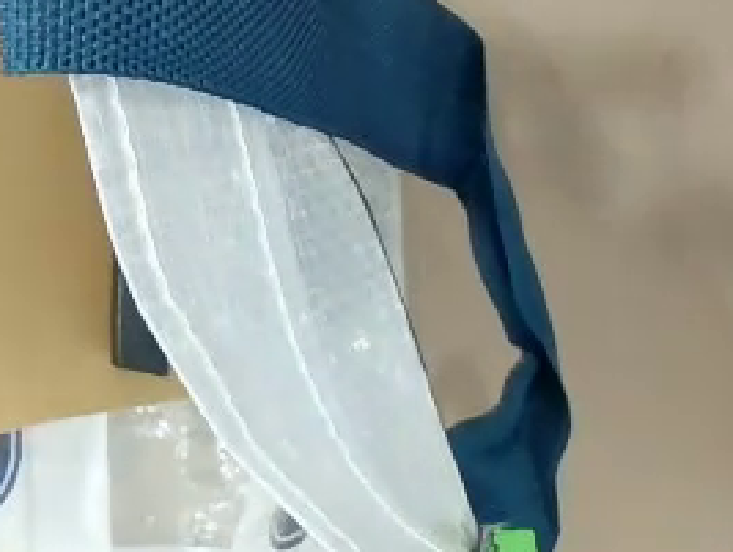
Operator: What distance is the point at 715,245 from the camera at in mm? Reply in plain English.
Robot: The distance between the camera and the point at 715,245 comes out to 310 mm.
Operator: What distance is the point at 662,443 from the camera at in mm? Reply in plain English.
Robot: The distance between the camera and the point at 662,443 comes out to 314 mm.
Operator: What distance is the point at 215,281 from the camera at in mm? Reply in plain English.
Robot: The distance between the camera and the point at 215,281 comes out to 108 mm.
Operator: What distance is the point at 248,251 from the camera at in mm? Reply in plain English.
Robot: The distance between the camera and the point at 248,251 comes out to 111 mm.
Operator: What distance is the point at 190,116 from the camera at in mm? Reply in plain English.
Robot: The distance between the camera and the point at 190,116 comes out to 105 mm.
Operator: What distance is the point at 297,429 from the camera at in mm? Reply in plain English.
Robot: The distance between the camera and the point at 297,429 comes out to 114 mm.
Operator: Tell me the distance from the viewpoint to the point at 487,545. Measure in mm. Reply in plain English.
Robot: The depth at the point at 487,545 is 130 mm.
